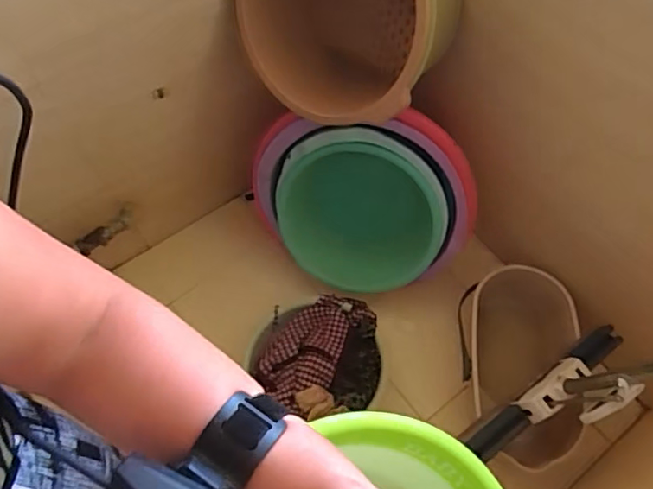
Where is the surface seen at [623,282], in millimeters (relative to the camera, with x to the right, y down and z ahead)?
(652, 85, 1157)

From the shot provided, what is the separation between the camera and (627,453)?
1085 millimetres

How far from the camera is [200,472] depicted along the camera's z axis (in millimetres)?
299

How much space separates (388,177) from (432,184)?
0.094m

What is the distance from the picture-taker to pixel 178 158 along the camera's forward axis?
125.6cm

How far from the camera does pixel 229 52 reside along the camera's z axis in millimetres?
1097

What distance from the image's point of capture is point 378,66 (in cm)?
110.8

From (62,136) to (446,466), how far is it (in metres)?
0.948

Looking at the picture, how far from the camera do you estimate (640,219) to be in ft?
3.522

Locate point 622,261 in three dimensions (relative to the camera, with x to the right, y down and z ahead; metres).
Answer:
(0.642, 0.037, 1.143)

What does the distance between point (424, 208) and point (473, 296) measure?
0.257 metres

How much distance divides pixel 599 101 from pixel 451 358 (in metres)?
0.623

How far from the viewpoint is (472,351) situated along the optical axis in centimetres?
125.2

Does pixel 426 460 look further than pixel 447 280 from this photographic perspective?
No

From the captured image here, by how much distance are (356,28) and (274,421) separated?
0.924 meters

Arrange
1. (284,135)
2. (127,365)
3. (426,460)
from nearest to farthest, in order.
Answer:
(127,365), (426,460), (284,135)

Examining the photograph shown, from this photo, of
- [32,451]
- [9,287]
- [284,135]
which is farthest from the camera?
[284,135]

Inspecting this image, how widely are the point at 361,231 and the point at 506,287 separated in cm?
35.8

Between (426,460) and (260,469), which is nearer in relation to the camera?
(260,469)

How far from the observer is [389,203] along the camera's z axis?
1.210 meters

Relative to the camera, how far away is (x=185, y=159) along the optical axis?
1270 mm

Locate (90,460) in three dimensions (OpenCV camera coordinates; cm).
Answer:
(-27.0, 24.9, 65.9)
